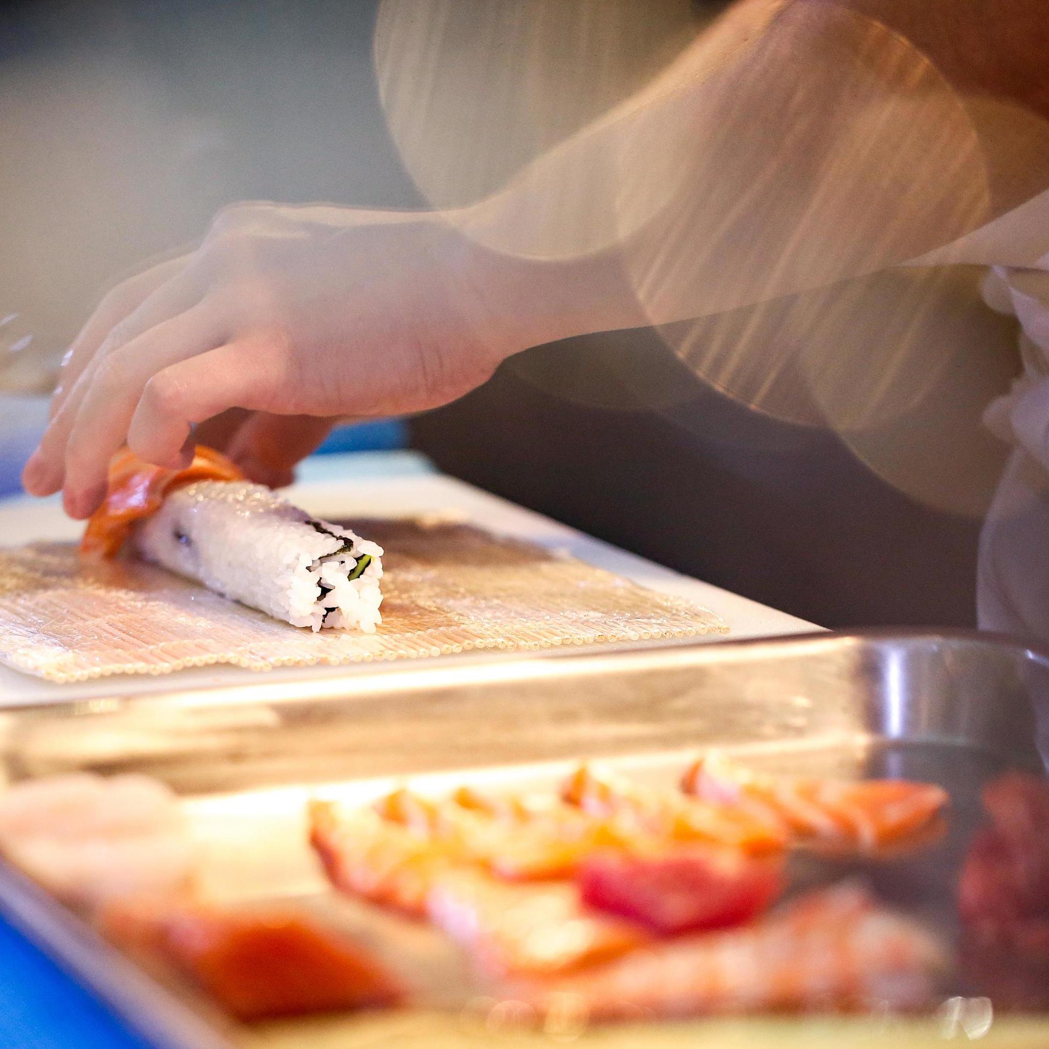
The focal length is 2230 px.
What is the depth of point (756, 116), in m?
0.879
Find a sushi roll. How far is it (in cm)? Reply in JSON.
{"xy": [238, 543], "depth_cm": 90.6}
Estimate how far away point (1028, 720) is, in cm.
76.5
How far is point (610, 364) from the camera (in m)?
1.329
